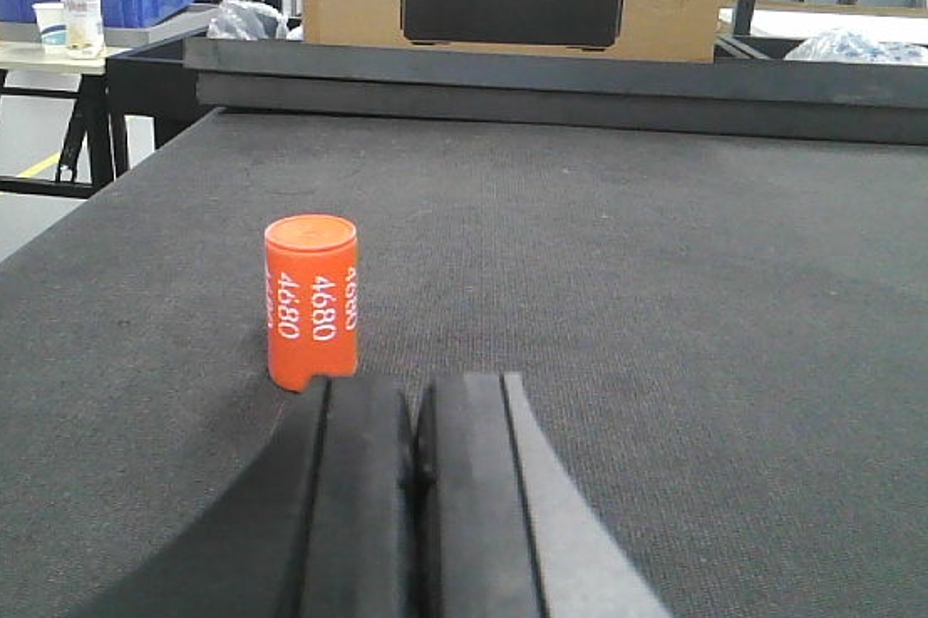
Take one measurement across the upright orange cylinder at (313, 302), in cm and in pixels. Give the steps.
Real size ≈ 4.4 cm
Edge pixels: (267, 303), (357, 302)
Size in pixels = √((357 - 267)² + (303 - 302)²) = 90 px
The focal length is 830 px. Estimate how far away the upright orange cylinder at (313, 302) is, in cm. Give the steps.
Distance from the camera = focal length · real size / size in pixels = 830 · 4.4 / 90 = 40.6 cm
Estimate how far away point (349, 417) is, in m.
0.098
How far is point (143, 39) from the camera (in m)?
1.583
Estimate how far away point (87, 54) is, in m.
1.473
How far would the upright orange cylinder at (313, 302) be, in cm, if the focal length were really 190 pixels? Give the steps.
Distance from the camera = focal length · real size / size in pixels = 190 · 4.4 / 90 = 9.3 cm
